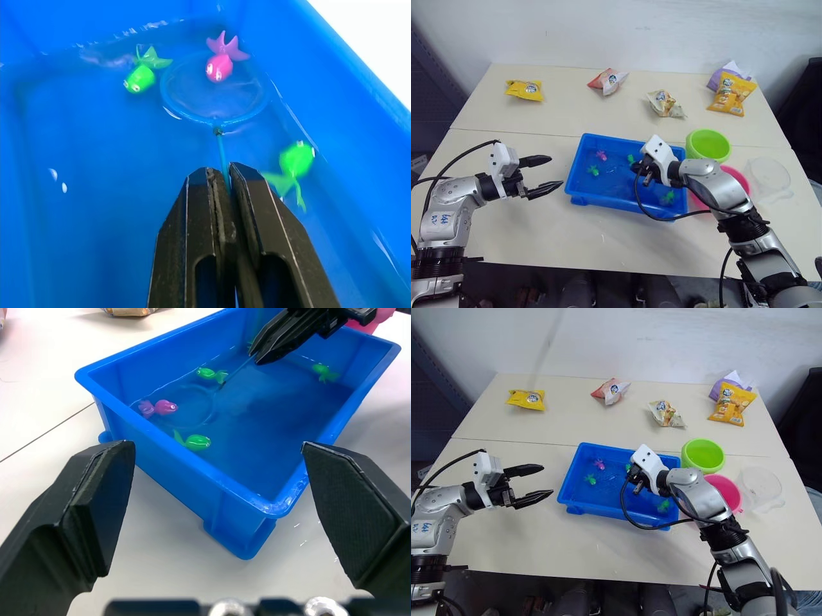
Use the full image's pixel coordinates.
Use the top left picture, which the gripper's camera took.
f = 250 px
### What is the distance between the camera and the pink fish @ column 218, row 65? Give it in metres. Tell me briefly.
The pink fish @ column 218, row 65 has a depth from the camera of 0.168 m.

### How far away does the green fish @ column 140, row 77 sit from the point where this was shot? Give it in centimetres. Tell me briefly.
From the lens, the green fish @ column 140, row 77 is about 16.2 cm away.

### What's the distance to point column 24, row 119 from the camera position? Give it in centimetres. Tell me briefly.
The camera sees point column 24, row 119 at a depth of 16.0 cm.

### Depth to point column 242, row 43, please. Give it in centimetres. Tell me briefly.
In camera coordinates, point column 242, row 43 has a depth of 18.5 cm.

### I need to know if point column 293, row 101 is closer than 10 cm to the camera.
nope

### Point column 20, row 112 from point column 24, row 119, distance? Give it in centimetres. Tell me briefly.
The estimated distance from point column 24, row 119 to point column 20, row 112 is 0.6 cm.

